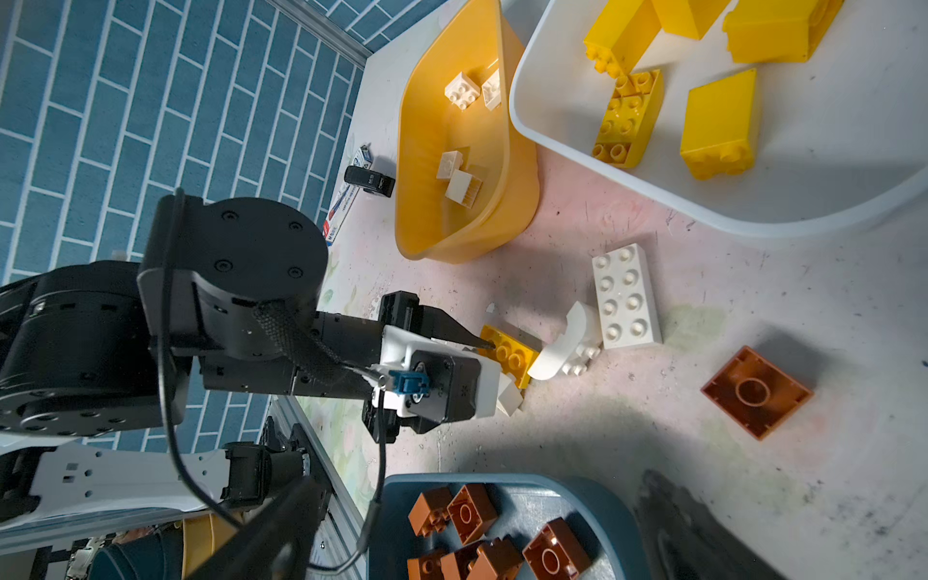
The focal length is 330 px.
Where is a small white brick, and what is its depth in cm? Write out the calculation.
Pixel: (620, 268)
Edges: (618, 248), (632, 346)
Size in the image = √((632 − 618)² + (346 − 248)²) = 99 px
Real size ≈ 6.2 cm
Distance = focal length × real size ÷ size in the image = 330 × 6.2 ÷ 99 = 20.7 cm
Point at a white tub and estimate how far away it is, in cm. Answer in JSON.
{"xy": [842, 150], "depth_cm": 17.0}
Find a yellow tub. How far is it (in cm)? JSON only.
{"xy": [471, 49], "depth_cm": 37.2}
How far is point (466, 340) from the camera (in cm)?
24.4
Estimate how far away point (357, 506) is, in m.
0.444
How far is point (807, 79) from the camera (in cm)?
18.5
